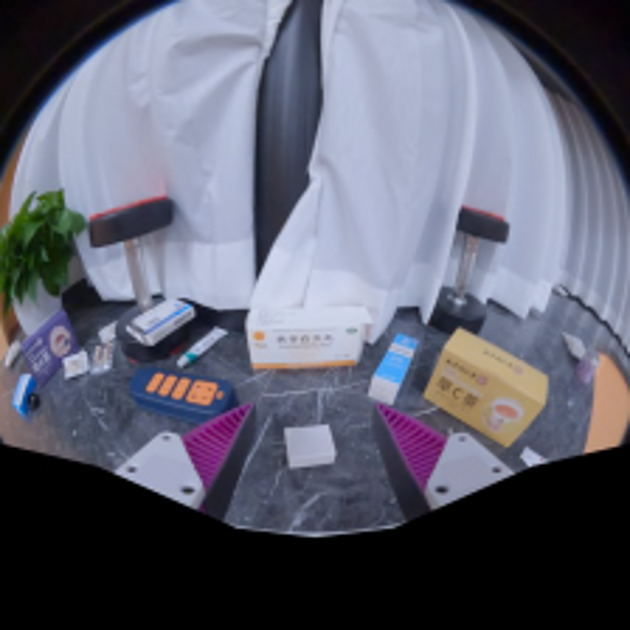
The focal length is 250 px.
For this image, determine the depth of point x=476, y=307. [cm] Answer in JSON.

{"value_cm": 48.6}

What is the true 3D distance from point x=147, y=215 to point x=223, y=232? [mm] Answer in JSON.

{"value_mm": 124}

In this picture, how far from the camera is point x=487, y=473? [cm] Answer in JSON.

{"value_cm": 6.0}

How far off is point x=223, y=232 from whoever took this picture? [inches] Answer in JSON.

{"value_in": 13.0}

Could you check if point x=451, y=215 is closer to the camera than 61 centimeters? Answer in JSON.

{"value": true}

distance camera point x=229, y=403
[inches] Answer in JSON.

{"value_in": 11.1}

